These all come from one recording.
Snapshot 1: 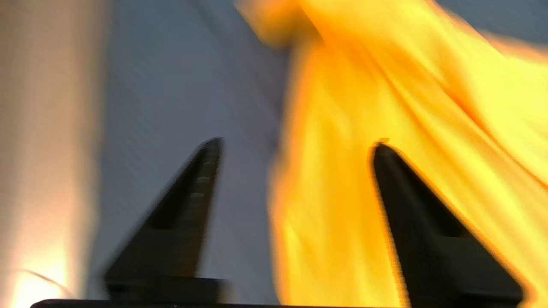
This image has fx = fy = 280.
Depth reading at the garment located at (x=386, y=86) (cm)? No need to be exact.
about 20 cm
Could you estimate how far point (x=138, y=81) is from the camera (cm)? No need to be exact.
about 21 cm
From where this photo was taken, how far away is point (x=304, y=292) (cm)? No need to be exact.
about 22 cm
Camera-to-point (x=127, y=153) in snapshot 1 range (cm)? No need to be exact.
about 22 cm
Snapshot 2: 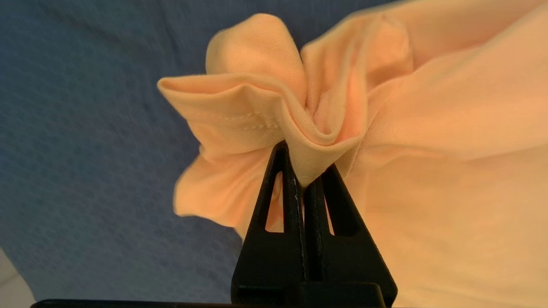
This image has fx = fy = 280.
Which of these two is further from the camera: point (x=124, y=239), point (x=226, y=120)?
point (x=124, y=239)
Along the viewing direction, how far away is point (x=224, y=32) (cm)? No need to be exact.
about 12 cm
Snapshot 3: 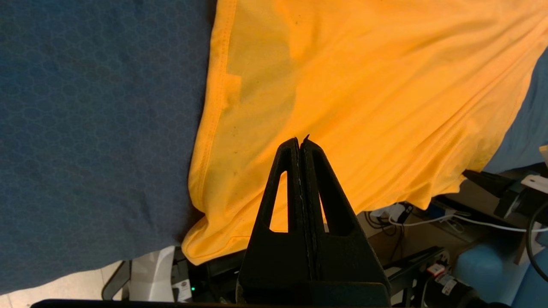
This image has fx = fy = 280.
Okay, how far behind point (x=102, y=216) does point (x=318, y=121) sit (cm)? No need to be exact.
about 7 cm
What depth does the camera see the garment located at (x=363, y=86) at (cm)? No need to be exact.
about 28 cm
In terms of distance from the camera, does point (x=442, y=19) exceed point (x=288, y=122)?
yes
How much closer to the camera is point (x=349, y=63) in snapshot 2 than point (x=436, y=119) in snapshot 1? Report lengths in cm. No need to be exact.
9 cm
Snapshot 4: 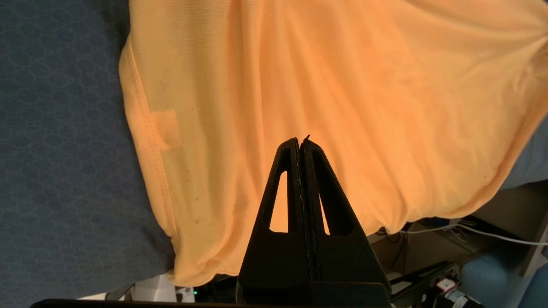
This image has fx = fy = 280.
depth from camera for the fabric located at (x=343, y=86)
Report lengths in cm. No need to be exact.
about 22 cm
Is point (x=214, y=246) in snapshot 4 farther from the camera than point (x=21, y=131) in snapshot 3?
yes
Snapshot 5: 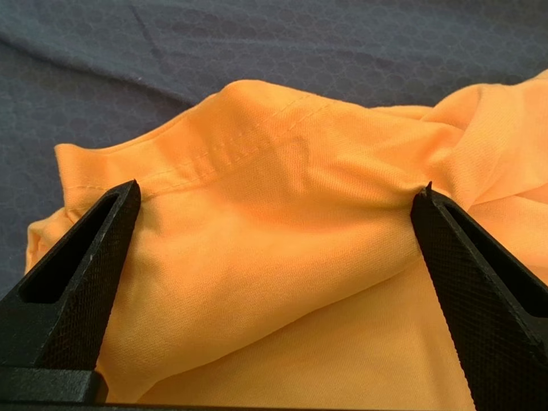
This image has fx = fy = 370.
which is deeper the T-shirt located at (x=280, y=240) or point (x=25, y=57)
point (x=25, y=57)
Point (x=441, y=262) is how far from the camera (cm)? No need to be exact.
about 11 cm
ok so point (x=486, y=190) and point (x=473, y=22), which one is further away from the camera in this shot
point (x=473, y=22)
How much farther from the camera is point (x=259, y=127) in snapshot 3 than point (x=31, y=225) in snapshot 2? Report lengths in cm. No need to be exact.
6 cm
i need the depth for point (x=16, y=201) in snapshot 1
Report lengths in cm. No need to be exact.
about 23 cm
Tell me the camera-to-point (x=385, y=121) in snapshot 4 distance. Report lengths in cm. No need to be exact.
about 26 cm
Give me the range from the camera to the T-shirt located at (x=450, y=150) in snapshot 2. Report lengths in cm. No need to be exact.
about 13 cm
